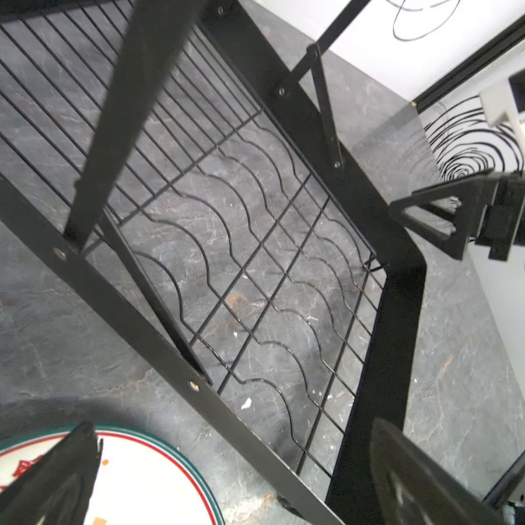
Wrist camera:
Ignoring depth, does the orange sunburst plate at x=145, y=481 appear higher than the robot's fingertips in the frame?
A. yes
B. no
B.
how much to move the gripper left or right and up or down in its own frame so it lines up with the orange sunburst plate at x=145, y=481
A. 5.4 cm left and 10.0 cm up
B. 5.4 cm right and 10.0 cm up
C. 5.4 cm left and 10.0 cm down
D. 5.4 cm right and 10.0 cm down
C.
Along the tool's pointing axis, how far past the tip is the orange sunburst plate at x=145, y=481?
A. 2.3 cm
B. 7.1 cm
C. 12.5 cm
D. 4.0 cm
D.
